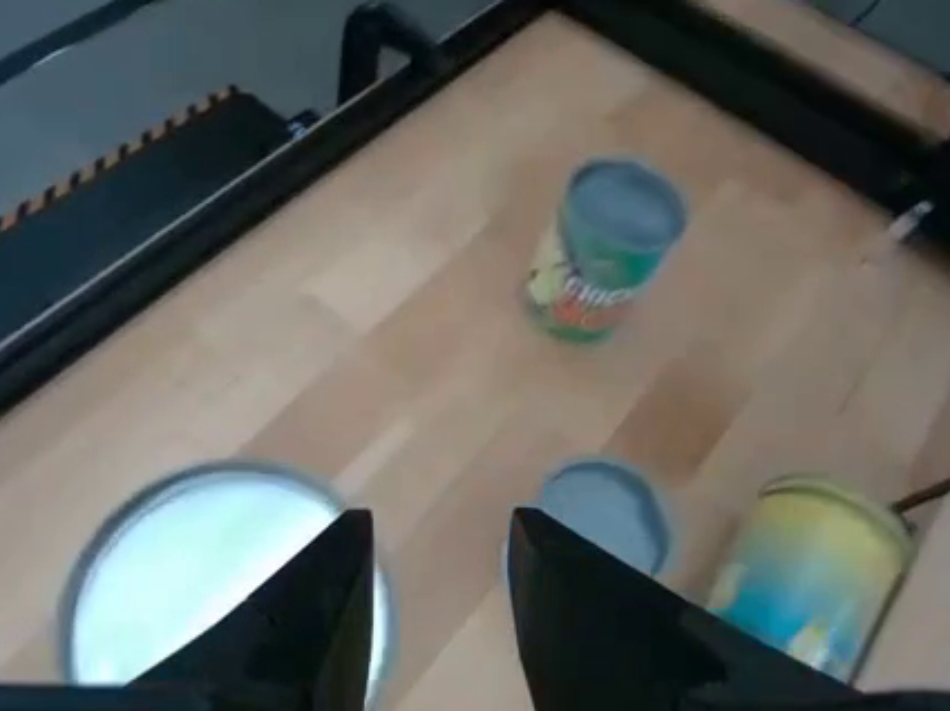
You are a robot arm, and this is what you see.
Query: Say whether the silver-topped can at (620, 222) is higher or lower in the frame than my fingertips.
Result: Higher.
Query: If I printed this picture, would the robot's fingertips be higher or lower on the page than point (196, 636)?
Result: Higher.
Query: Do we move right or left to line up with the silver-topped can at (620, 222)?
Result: Right.
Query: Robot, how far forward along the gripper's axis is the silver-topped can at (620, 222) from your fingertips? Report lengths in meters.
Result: 0.289 meters.
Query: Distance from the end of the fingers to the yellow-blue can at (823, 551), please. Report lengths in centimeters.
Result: 28.3 centimeters.
